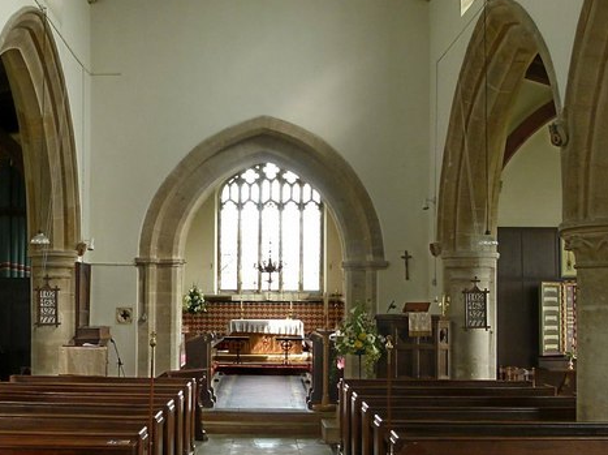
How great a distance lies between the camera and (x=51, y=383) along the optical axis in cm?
882

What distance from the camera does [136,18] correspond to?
1339 cm

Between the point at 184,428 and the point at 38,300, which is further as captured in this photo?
the point at 38,300

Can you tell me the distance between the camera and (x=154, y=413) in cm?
676

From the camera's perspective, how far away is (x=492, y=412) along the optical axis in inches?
280

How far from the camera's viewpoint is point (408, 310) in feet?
40.5

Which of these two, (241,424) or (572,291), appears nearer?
(241,424)

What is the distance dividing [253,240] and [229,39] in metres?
7.47

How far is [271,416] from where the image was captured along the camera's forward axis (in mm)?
11783

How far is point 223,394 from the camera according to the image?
1484 centimetres

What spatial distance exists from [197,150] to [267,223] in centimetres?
721

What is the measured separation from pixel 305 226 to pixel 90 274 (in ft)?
25.5

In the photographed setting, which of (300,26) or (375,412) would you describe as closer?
(375,412)

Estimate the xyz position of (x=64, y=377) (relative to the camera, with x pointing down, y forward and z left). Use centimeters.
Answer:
(147, 961, 235)

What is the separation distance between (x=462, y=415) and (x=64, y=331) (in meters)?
6.28

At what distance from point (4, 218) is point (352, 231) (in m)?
5.35

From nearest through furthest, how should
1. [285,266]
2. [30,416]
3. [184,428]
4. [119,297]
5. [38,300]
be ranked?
[30,416], [184,428], [38,300], [119,297], [285,266]

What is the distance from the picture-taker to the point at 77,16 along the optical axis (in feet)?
40.7

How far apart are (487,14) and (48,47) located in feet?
15.5

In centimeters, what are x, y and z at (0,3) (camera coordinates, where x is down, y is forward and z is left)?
(-202, 873, 274)

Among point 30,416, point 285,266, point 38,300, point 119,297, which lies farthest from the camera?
point 285,266

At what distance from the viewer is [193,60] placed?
527 inches

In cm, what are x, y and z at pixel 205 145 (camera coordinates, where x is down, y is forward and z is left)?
(-111, 1328, 134)
